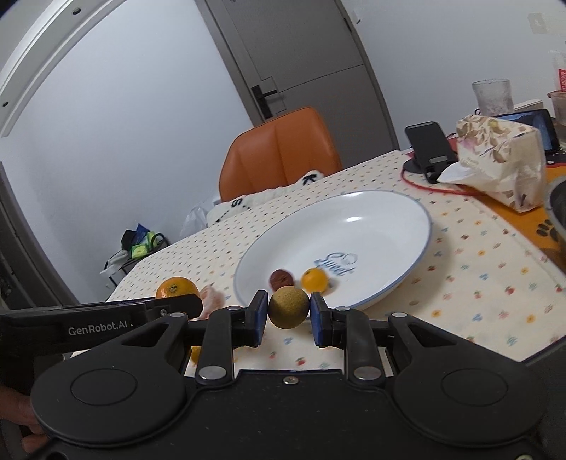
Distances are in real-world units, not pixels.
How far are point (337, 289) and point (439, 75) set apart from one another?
109.7cm

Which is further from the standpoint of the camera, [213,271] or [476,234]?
[213,271]

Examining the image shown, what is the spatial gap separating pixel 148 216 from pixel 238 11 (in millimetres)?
1657

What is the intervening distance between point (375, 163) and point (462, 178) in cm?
25.1

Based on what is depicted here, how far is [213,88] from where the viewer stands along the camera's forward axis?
150.4 cm

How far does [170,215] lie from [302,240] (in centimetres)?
180.8

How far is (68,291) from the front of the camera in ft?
6.416

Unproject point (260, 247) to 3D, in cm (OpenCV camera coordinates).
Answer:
(-3.7, 1.7, 32.2)

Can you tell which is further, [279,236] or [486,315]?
[279,236]

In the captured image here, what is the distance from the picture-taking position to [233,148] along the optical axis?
0.933m

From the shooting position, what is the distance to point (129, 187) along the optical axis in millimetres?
1756

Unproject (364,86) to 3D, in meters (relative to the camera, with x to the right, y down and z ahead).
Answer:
(0.488, -0.982, 1.519)

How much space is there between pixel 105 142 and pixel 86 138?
219 millimetres

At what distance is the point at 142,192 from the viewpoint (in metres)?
1.780

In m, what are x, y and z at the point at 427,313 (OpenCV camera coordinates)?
(0.106, 0.062, 0.180)

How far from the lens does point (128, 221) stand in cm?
187.3

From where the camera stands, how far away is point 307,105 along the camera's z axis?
157.7 cm

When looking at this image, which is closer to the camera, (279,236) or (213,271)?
(279,236)

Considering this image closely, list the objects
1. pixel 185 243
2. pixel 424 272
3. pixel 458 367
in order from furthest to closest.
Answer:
pixel 185 243 > pixel 424 272 > pixel 458 367

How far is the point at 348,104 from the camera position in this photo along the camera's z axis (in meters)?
1.575

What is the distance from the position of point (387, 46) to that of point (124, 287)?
1571 millimetres

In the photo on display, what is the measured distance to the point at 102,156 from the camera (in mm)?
1626

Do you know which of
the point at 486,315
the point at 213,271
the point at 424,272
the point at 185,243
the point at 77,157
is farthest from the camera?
the point at 77,157
